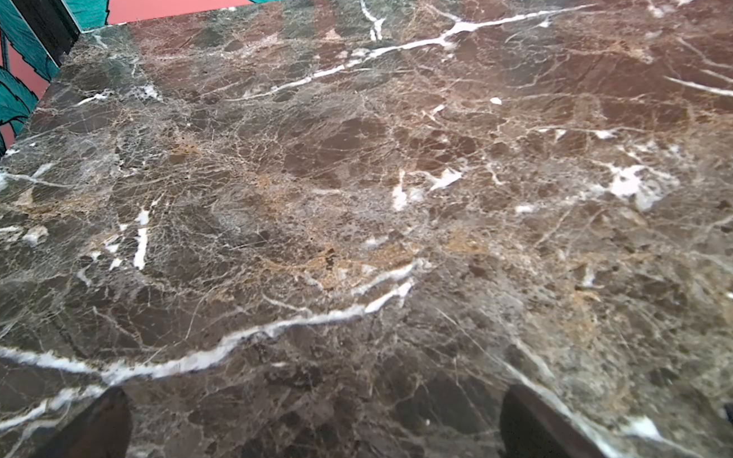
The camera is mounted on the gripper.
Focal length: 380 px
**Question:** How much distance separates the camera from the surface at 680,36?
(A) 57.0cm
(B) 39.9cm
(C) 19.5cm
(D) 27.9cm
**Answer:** D

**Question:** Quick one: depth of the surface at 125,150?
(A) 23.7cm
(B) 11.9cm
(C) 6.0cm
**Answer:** A

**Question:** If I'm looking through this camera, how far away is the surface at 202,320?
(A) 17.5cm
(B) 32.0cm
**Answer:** A

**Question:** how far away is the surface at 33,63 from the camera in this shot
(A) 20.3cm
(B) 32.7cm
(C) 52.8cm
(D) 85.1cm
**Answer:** B

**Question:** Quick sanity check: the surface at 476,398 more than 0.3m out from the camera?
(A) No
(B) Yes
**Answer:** A

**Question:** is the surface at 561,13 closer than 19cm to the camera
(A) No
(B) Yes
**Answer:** A

